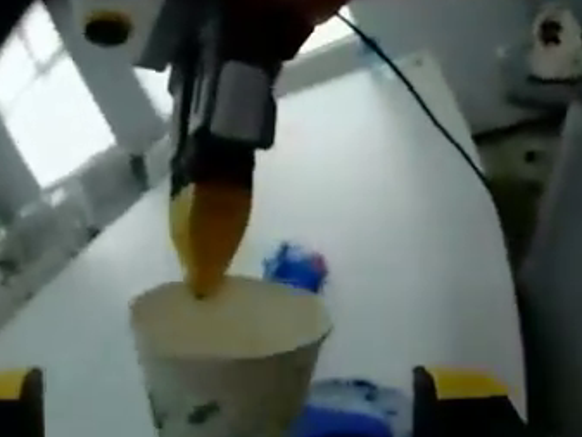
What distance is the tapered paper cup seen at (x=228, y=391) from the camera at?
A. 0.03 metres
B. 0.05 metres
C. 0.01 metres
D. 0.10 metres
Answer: D. 0.10 metres
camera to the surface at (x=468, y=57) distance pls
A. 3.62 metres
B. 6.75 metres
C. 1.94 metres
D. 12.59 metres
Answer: C. 1.94 metres
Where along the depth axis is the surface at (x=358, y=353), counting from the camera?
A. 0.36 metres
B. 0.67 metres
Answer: A. 0.36 metres
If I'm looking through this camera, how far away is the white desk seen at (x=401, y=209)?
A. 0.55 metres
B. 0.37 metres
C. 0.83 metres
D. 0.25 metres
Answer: A. 0.55 metres
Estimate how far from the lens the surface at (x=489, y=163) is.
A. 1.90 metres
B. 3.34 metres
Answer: A. 1.90 metres
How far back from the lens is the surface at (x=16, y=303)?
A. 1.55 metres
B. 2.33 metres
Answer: B. 2.33 metres
